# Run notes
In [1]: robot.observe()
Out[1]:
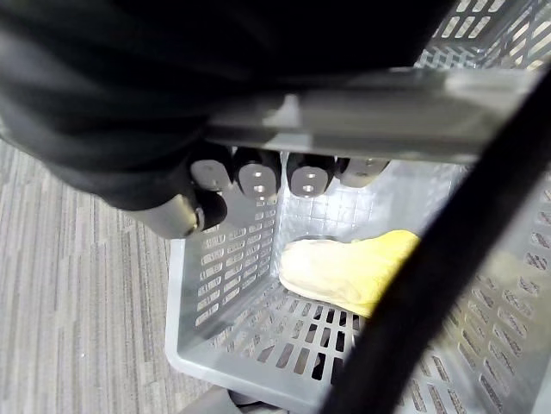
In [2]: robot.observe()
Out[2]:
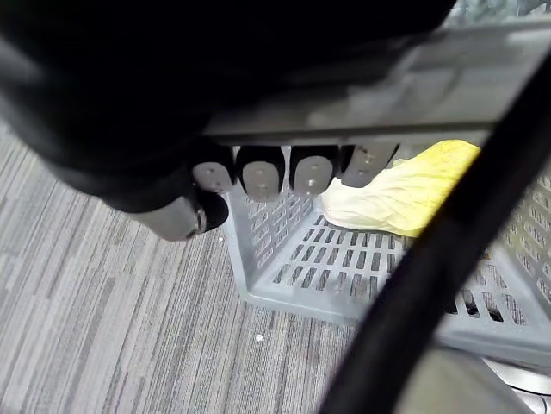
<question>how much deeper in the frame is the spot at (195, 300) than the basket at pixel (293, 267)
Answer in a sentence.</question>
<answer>It's 40.9 cm deeper.</answer>
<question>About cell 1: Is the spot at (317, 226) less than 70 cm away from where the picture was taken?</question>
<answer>Yes.</answer>
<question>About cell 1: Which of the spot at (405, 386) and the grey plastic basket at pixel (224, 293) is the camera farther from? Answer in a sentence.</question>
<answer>It's the grey plastic basket at pixel (224, 293).</answer>
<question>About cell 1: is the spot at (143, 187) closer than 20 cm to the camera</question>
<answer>Yes.</answer>
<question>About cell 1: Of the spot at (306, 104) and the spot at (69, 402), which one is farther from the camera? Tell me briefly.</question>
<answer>The spot at (69, 402), I'd say.</answer>
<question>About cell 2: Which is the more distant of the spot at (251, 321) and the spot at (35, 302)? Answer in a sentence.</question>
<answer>My answer is the spot at (35, 302).</answer>
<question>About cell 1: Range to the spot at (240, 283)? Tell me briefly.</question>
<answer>Looks like 30.9 cm.</answer>
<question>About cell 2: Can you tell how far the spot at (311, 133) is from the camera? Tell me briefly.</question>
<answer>6.8 cm or so.</answer>
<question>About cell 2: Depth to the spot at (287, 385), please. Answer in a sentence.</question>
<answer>The depth is 58.0 cm.</answer>
